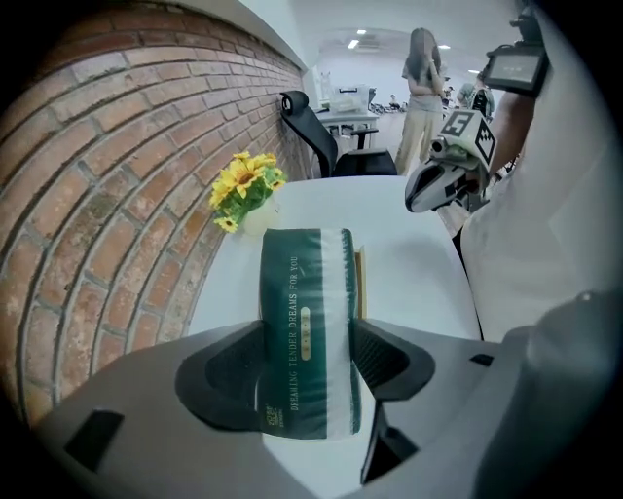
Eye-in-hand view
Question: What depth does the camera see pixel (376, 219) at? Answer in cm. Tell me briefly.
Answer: The range from the camera to pixel (376, 219) is 33.6 centimeters.

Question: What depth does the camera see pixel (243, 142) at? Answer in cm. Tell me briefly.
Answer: The range from the camera to pixel (243, 142) is 46.4 centimeters.

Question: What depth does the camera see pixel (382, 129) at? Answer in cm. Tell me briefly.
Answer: The range from the camera to pixel (382, 129) is 248.8 centimeters.

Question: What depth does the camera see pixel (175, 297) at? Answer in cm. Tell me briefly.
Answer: The range from the camera to pixel (175, 297) is 23.7 centimeters.

